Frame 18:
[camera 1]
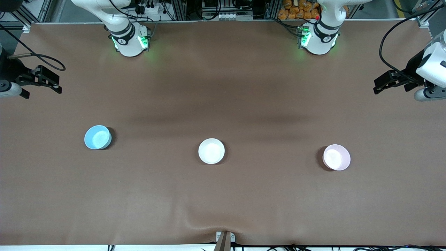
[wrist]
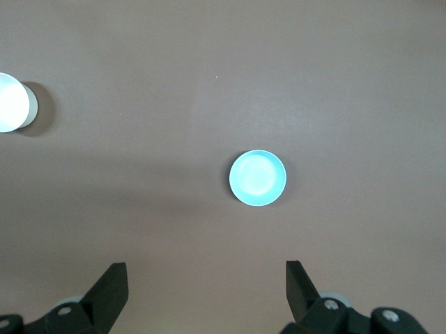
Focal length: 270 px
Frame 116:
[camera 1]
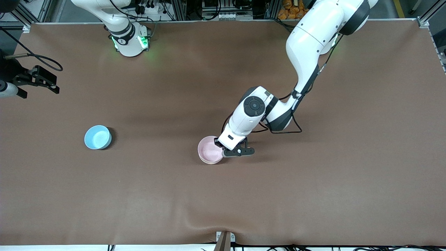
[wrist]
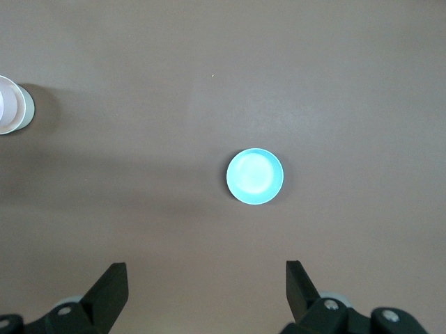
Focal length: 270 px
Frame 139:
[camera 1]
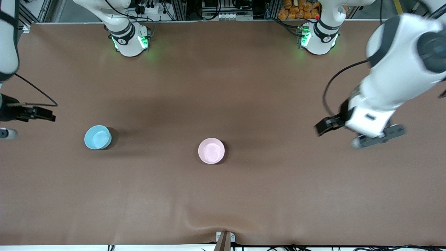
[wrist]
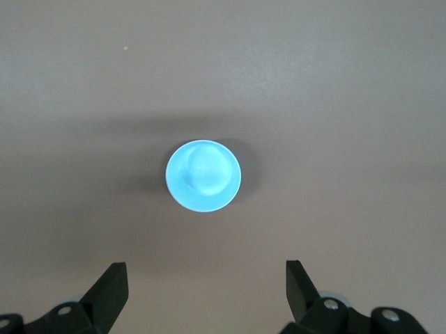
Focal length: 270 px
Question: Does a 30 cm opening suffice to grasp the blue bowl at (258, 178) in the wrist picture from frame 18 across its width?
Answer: yes

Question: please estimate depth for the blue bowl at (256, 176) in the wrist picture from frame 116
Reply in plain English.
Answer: Approximately 60.7 cm.

